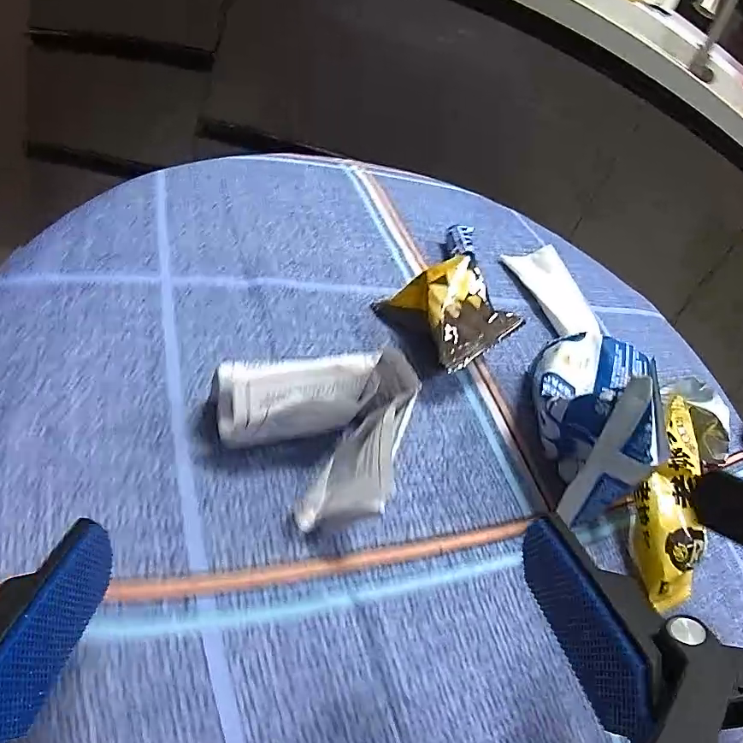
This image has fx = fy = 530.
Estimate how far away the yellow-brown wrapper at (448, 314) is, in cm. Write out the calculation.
Real size: about 5.1 cm
Opposite edges: (420, 274), (478, 355)
Apparent size = sqrt((478 - 420)^2 + (355 - 274)^2) = 100 px
Distance = focal length * real size / apparent size = 530 * 5.1 / 100 = 27.0 cm
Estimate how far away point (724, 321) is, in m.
0.907
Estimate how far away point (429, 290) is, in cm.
25.6
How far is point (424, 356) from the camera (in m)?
0.277
